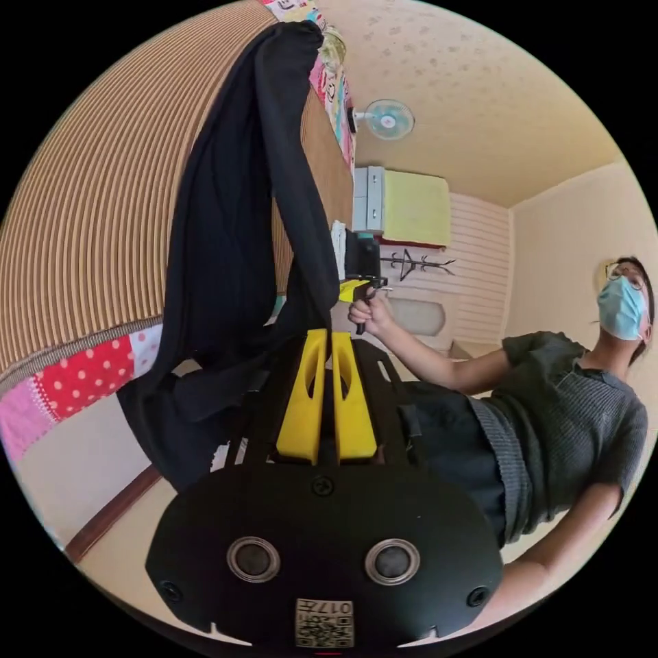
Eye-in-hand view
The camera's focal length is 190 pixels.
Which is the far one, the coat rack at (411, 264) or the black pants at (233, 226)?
coat rack

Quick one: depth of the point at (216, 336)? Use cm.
23.0

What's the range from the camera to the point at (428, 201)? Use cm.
174.3

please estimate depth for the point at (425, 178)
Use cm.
165.2

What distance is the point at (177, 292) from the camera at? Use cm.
15.4

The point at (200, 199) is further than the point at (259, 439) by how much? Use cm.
9.7

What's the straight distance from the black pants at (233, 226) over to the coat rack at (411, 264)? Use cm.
237.2

